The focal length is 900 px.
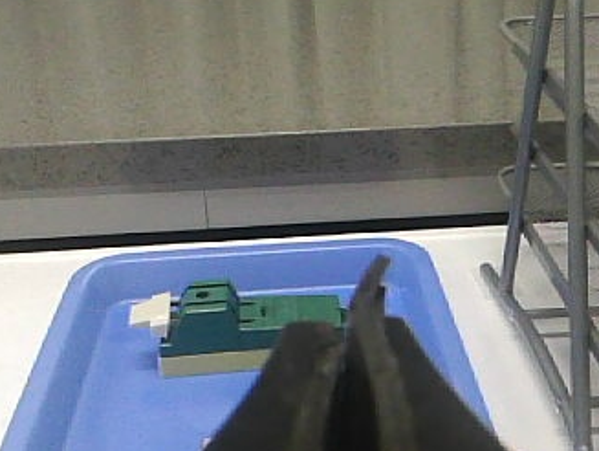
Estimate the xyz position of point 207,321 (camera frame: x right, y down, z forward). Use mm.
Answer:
(-58, 61, 578)

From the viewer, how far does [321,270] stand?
2.244 feet

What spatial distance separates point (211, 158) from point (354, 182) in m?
0.121

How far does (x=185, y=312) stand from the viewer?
57.7 cm

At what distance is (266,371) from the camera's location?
107 mm

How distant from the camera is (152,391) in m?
0.576

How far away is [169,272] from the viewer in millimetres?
679

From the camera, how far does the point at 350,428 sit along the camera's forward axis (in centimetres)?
11.2

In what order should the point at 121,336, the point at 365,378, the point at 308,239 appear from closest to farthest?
the point at 365,378 < the point at 121,336 < the point at 308,239

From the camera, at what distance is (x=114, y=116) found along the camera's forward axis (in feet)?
2.585

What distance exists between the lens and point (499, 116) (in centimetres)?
74.7

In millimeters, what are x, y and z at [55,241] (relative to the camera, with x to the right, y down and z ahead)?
(-206, 13, 777)

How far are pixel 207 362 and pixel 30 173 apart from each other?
258 millimetres

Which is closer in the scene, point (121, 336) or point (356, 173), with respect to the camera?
point (121, 336)

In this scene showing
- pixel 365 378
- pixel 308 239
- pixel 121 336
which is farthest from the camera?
pixel 308 239

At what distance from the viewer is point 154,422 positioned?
55.0cm

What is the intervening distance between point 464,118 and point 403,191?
0.081 meters

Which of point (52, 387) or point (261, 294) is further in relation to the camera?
point (261, 294)

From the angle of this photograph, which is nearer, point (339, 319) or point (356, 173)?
point (339, 319)

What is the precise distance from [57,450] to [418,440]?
0.470 metres

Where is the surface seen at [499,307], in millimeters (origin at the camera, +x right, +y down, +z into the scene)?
(146, 60, 657)

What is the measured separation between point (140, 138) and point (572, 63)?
1.286ft

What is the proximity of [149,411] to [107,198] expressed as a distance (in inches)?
9.81
